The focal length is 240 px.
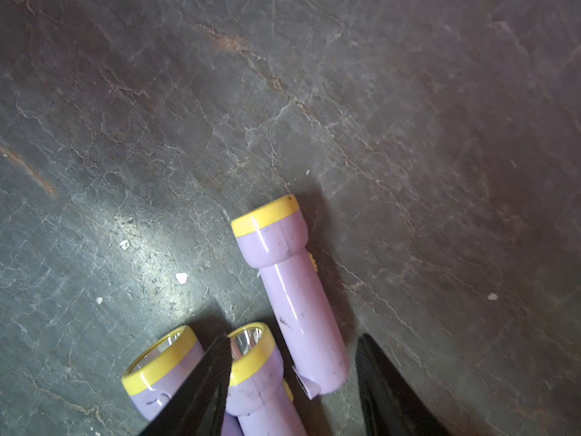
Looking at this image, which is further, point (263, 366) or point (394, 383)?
point (263, 366)

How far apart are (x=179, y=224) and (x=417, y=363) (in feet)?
0.686

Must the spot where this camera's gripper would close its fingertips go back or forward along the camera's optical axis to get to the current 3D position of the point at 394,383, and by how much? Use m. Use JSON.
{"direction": "back", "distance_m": 0.026}

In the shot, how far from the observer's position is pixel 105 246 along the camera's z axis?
18.4 cm

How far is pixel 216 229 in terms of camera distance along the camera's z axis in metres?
0.186

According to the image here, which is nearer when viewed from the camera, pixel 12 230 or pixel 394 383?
pixel 394 383

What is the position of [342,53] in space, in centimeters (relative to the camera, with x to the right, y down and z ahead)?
(3.9, -11.6, 18.4)

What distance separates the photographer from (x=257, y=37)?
0.182 meters

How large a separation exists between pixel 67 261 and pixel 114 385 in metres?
0.095

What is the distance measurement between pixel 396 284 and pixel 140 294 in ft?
0.641

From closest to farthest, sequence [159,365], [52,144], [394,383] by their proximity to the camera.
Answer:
[394,383] → [159,365] → [52,144]

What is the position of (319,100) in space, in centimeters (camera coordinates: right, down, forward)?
(2.2, -8.4, 18.4)

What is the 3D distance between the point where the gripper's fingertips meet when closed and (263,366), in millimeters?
64

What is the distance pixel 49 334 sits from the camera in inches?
7.28

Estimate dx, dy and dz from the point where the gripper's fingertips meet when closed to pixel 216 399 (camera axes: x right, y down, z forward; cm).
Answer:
(-2.5, 0.8, -1.3)

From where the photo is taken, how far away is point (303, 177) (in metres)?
0.186

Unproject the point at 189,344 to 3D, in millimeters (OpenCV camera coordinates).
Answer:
(-65, 76, 159)

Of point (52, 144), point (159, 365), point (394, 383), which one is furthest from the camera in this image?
point (52, 144)

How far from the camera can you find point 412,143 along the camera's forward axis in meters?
0.187

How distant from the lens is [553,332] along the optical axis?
0.194 meters

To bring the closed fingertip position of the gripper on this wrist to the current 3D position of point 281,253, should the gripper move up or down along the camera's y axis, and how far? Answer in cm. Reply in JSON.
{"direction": "up", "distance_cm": 3.0}

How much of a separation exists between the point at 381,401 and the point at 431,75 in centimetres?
20.6

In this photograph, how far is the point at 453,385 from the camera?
0.635ft

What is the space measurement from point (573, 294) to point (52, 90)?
0.425 m

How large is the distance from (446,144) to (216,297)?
0.682 feet

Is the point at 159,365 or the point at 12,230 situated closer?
the point at 159,365

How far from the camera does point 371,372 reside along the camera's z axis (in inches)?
3.17
